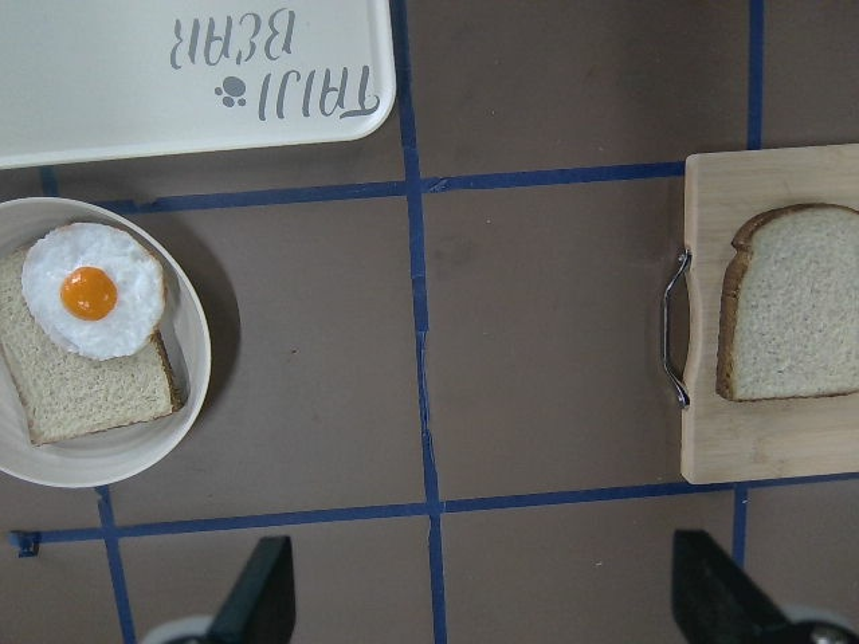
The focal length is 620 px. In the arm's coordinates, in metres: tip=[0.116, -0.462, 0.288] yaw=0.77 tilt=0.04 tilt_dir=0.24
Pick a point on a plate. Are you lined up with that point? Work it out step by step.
Plate: pixel (109, 456)
Spot straight below the gripper: (436, 350)
Offset right in the image ≈ -0.233 m
Offset up in the image ≈ -0.067 m
Image right, in the arm's axes = (cos(yaw), sin(yaw)) = (cos(0.77), sin(0.77)) = (0.718, 0.696)
Image up, in the arm's axes = (-sin(yaw), cos(yaw)) = (-0.696, 0.718)
Move = offset right * image right + offset up * image up = -0.233 * (0.718, 0.696) + (-0.067) * (-0.696, 0.718) = (-0.121, -0.210) m
Goal = tip + move = (0.116, -0.462) + (-0.121, -0.210) = (-0.005, -0.672) m
Distance to move = sqrt((-0.121)^2 + (-0.210)^2) = 0.242 m
Lined up (within 0.02 m)? 0.242 >= 0.02, so no
